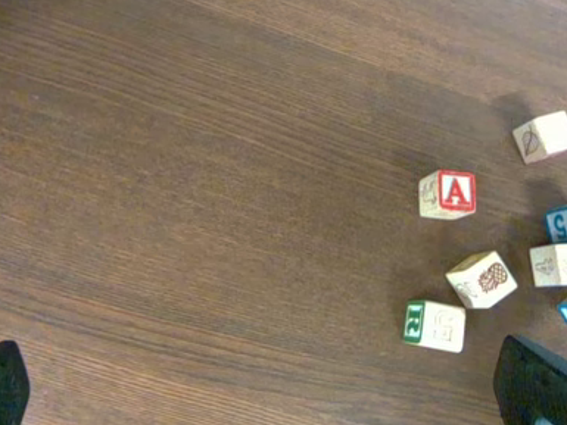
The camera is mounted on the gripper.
Camera-to-block seen at (x=448, y=193) range? Roughly is fine.
=> Roughly 36 cm.
What is the distance between the camera and point (x=538, y=2)? Roughly is fine.
=> Roughly 46 cm.
Estimate how far from the lens point (x=236, y=119) is. Roughly is fine.
=> Roughly 37 cm.
Please report the distance between the lens and point (x=504, y=230). Roughly is fine.
=> Roughly 40 cm.
Ranking point (x=492, y=197) and point (x=198, y=402) by distance from the camera, which comes out farther?
=> Point (x=492, y=197).
